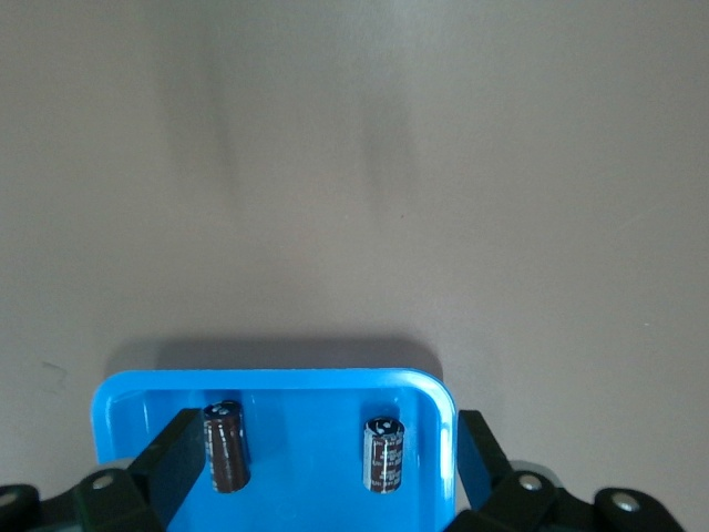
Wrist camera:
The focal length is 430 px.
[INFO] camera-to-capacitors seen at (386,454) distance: 11.9 inches
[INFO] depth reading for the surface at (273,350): 12.9 inches
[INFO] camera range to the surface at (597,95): 11.2 inches
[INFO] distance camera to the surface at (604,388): 12.7 inches
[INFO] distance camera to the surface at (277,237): 12.2 inches
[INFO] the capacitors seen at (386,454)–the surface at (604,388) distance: 6.8 inches
